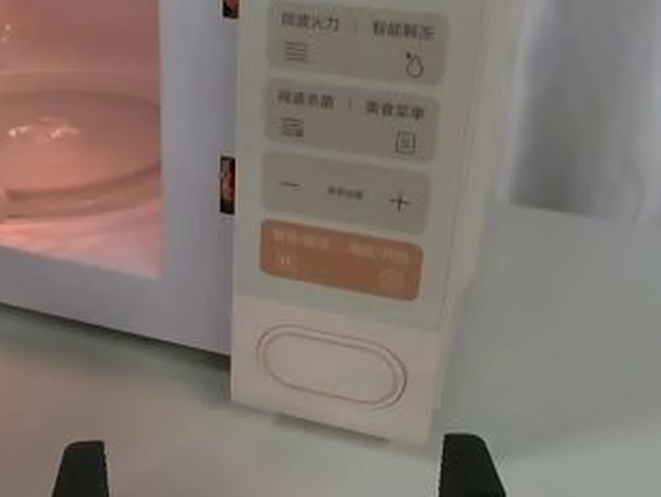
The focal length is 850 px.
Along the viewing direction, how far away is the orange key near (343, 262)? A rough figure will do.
0.31 m

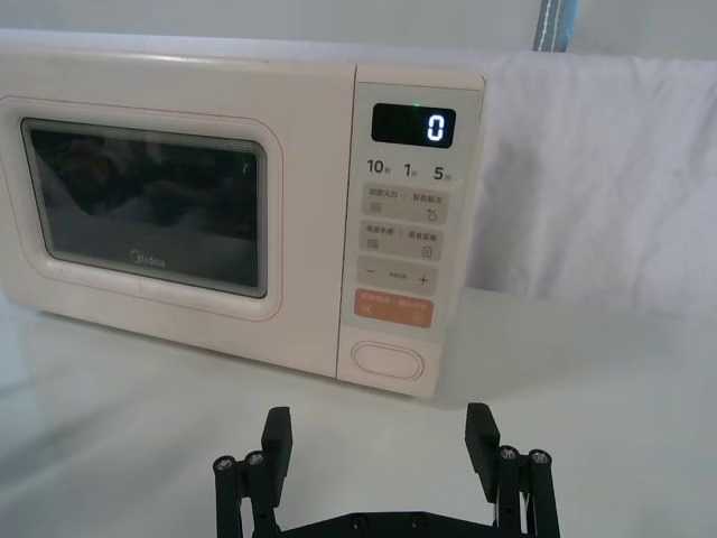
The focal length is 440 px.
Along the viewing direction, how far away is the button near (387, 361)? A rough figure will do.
0.35 m

